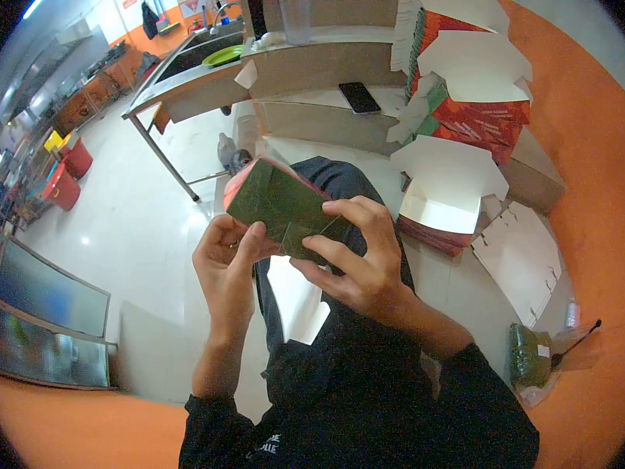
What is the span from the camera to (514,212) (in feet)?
1.853

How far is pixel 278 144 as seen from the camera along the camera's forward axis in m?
0.746

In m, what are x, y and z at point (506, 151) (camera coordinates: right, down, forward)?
(0.424, -0.184, 0.372)

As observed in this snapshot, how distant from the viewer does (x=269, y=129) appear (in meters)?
0.743

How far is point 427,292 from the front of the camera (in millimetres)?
498

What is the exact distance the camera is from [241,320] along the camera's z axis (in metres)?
0.228

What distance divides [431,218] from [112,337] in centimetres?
170.8

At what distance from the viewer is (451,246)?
49.4 cm

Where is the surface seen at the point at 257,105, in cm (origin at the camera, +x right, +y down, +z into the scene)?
(-17.3, -40.6, 66.0)

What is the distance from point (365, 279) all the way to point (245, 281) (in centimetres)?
11.0

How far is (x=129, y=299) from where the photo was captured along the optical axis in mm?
1123

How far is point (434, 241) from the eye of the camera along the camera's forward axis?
0.509 meters

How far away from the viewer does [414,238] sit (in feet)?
1.765

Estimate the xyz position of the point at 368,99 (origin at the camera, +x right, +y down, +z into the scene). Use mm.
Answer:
(155, -378, 583)
